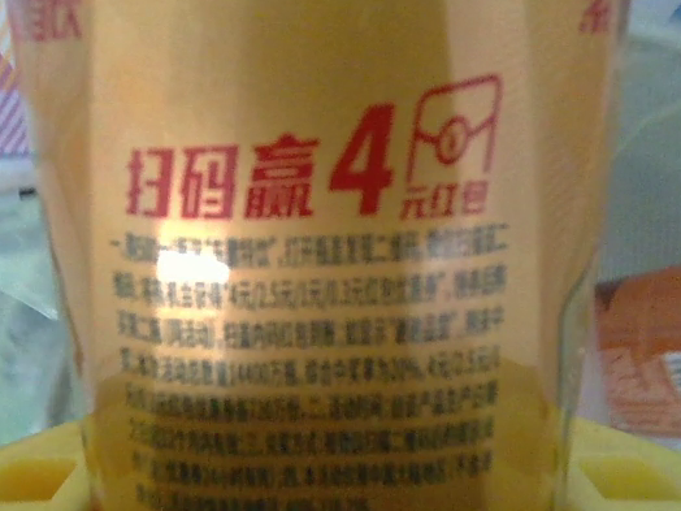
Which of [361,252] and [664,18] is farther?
[664,18]

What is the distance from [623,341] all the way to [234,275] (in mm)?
164

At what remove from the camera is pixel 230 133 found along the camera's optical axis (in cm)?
4.7

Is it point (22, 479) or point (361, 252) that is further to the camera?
point (22, 479)

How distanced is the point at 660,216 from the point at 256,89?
26.3cm

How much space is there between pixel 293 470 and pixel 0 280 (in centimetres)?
10.7

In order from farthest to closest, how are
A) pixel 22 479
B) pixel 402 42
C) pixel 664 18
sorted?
pixel 664 18, pixel 22 479, pixel 402 42

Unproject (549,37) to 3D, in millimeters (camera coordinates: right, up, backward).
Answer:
(21, 22, -50)

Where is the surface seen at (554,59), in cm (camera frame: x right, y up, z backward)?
(2.1, 2.0, -5.1)

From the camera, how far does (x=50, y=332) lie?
0.402 feet

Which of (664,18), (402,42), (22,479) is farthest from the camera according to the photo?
(664,18)

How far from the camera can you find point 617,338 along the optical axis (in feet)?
0.57

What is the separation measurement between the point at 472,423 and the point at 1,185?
468 mm

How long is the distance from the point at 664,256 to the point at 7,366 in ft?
0.93

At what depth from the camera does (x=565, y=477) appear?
66mm

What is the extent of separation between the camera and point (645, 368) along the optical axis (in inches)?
6.57

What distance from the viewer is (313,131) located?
1.87 inches

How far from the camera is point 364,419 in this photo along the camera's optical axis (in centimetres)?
5.0

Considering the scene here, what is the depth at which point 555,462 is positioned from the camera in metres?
0.07

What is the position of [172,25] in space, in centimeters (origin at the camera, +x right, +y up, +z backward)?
(-1.6, 2.1, -4.6)

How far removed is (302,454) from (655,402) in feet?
0.52

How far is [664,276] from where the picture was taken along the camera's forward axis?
174 mm

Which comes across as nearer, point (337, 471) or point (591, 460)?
point (337, 471)
